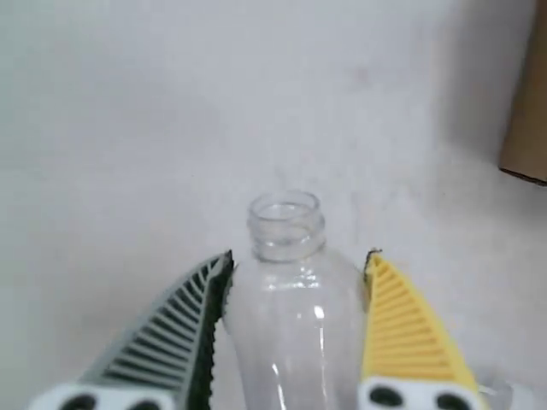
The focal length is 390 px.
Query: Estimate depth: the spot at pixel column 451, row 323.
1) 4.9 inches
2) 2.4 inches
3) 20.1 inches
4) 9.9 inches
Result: 4) 9.9 inches
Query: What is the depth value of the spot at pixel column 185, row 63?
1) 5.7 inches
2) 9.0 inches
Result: 2) 9.0 inches
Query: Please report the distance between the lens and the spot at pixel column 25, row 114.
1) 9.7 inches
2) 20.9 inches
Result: 1) 9.7 inches
